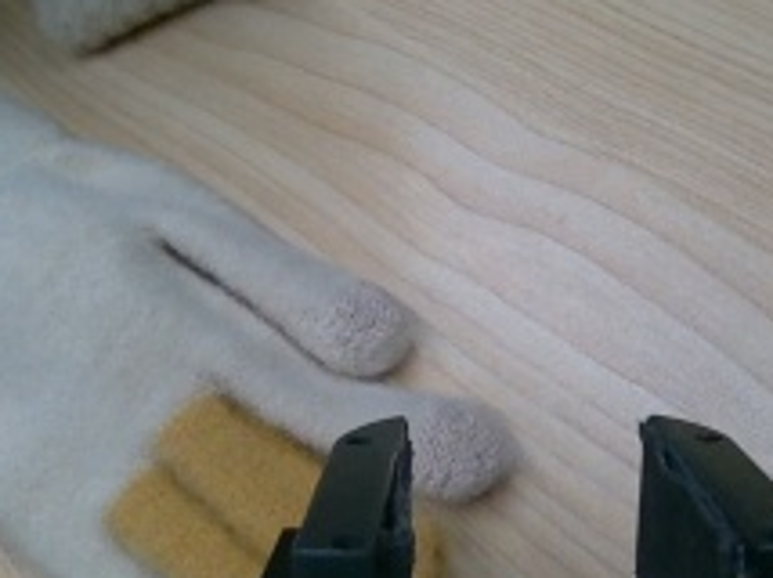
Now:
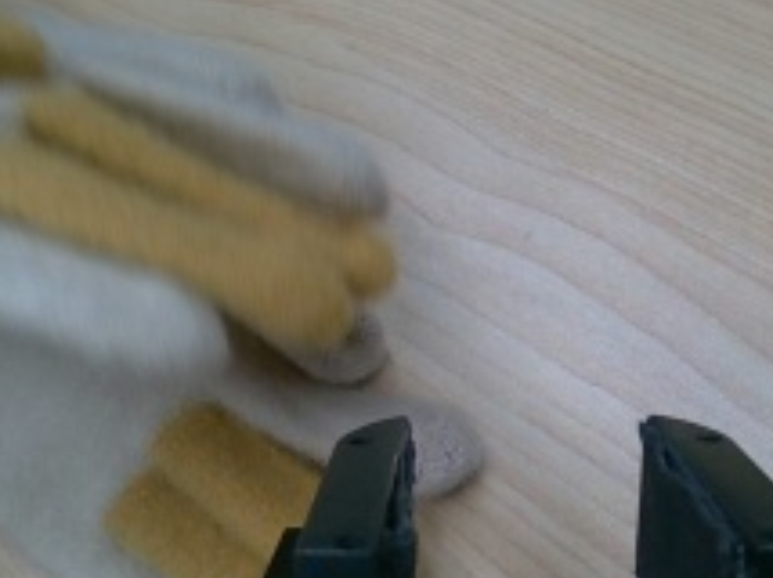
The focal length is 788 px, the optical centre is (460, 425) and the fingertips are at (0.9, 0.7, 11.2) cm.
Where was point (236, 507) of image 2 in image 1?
[249, 507]
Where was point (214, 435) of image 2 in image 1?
[226, 430]
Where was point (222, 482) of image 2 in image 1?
[234, 480]
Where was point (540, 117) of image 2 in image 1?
[577, 93]
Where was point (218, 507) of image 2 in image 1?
[230, 507]
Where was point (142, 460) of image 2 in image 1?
[149, 455]
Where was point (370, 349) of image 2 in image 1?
[393, 340]
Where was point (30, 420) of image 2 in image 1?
[30, 409]
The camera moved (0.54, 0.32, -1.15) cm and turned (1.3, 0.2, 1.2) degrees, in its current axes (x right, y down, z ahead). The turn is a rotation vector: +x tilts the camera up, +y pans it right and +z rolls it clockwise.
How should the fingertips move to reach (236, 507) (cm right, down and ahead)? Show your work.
Match in image 1: (249, 507)
Lens distortion: small
Without the rotation = (249, 507) rotated by (-1.3, -0.2, -1.2) degrees = (247, 530)
Shift in y = 530 - 507 = 23 px
Pixels from centre = 530 - 425 = 105 px
Depth = (focal length * move down - pixels from centre * move ahead) / shift = (788 * 0.32 - 105 * (-1.15)) / 23 = (252.16 - (-120.75)) / 23 = 372.91 / 23 = 16.2 cm
Right of the camera = (x - centre x) * depth / focal length = (236 - 460) * 16.2 / 788 = -4.6 cm
Down from the camera = (y - centre y) * depth / focal length = (507 - 425) * 16.2 / 788 = 1.7 cm
From the fingertips = (right, down, depth) - fingertips = (-4.6, 1.7, 16.2) - (0.9, 0.7, 11.2) = (-5.5, 1.0, 5.0) cm
Between the fingers? no
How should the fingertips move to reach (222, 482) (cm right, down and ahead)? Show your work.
Match in image 1: (234, 480)
Lens distortion: small
Without the rotation = (234, 480) rotated by (-1.3, -0.2, -1.2) degrees = (232, 503)
Shift in y = 503 - 482 = 21 px
Pixels from centre = 503 - 425 = 78 px
Depth = (focal length * move down - pixels from centre * move ahead) / shift = (788 * 0.32 - 78 * (-1.15)) / 21 = (252.16 - (-89.7)) / 21 = 341.86 / 21 = 16.3 cm
Right of the camera = (x - centre x) * depth / focal length = (222 - 460) * 16.3 / 788 = -4.9 cm
Down from the camera = (y - centre y) * depth / focal length = (482 - 425) * 16.3 / 788 = 1.2 cm
From the fingertips = (right, down, depth) - fingertips = (-4.9, 1.2, 16.3) - (0.9, 0.7, 11.2) = (-5.8, 0.5, 5.1) cm
Between the fingers? no
